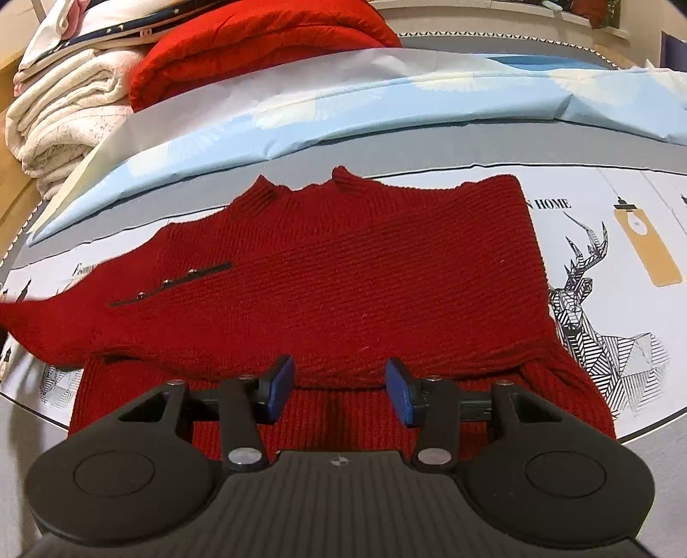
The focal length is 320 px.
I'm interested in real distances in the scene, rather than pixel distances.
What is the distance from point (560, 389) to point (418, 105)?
43.4cm

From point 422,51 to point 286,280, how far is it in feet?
1.720

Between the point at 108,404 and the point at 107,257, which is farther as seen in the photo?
the point at 107,257

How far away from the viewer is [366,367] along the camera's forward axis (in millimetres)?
212

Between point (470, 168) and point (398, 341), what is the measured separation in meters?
0.245

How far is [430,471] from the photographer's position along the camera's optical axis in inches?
2.11

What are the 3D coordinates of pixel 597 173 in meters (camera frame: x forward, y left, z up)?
(0.297, -0.334, 0.148)

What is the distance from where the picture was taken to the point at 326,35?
1.411 ft

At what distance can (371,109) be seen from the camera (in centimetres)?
44.6

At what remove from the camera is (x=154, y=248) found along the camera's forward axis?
355 mm

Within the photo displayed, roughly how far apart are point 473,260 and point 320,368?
0.141m

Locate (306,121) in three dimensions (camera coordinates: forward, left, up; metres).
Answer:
(0.470, 0.054, 0.268)

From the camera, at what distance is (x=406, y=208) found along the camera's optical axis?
0.291 metres

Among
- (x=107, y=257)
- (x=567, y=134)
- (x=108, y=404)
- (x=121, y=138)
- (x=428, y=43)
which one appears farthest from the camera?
(x=428, y=43)

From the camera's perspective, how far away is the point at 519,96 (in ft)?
1.265

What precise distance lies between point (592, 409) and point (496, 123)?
41.0 centimetres

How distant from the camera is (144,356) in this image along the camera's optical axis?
25.3cm

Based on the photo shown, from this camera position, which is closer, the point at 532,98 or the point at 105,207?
the point at 532,98

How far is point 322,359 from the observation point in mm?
221

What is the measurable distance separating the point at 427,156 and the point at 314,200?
15.8cm

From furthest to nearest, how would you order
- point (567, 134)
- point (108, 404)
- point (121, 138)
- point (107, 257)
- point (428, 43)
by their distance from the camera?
point (428, 43) → point (121, 138) → point (107, 257) → point (567, 134) → point (108, 404)

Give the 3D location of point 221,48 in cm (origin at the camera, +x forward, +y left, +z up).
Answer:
(43.6, 21.6, 43.6)
